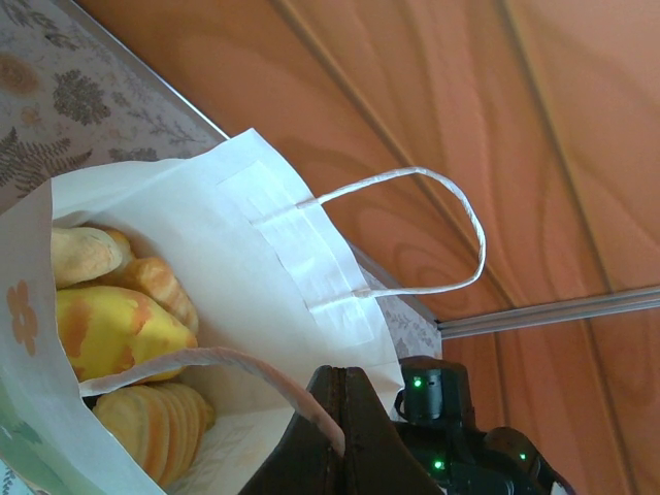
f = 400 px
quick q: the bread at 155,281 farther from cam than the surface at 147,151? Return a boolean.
False
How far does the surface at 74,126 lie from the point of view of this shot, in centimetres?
Around 40.6 cm.
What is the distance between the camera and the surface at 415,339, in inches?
Around 35.5 in.
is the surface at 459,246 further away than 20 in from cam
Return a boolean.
True
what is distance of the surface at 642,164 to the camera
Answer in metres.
Around 0.588 m.
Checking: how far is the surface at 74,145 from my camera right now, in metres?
Around 0.401 m.
